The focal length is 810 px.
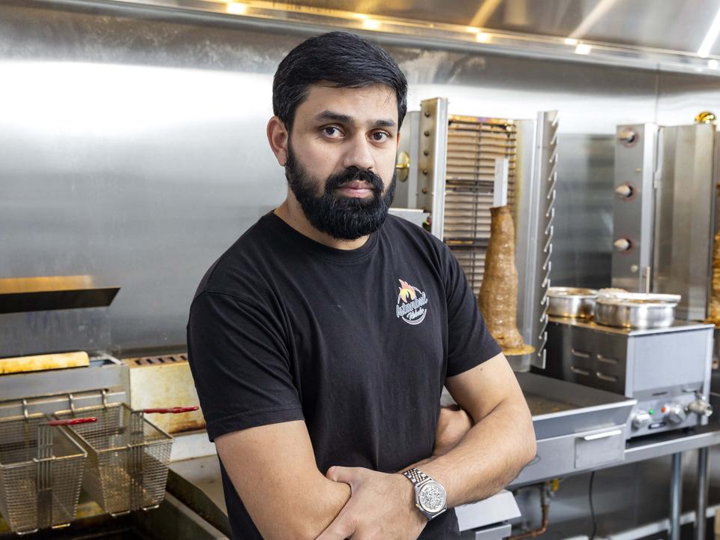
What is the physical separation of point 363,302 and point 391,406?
0.19 m

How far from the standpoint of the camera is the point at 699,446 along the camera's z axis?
110 inches

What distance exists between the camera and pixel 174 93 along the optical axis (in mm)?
2591

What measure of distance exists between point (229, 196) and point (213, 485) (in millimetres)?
979

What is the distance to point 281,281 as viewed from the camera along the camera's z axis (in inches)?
53.5

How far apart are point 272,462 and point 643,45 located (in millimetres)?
2942

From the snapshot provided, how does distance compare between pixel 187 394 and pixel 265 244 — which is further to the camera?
pixel 187 394

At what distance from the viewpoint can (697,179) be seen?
326cm

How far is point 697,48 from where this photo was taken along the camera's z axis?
360 cm

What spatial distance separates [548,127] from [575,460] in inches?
44.3

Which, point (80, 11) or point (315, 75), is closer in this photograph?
point (315, 75)

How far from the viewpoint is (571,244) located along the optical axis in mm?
3576

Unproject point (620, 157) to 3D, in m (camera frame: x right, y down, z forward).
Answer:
(1.13, -0.48, 3.45)

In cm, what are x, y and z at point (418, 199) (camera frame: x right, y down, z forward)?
(19, -23, 264)

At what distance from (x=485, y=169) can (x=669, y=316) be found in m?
0.83

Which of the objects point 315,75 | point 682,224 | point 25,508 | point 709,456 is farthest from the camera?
point 709,456

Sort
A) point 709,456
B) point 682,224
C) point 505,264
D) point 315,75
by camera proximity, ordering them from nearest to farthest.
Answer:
point 315,75 < point 505,264 < point 682,224 < point 709,456

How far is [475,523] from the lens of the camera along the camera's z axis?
6.93ft

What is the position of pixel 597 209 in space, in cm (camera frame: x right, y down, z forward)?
(108, -27, 363)

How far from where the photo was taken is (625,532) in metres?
3.83

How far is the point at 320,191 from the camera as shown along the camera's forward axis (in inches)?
53.0

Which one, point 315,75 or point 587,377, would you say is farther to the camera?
point 587,377

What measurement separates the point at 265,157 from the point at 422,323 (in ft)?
4.81
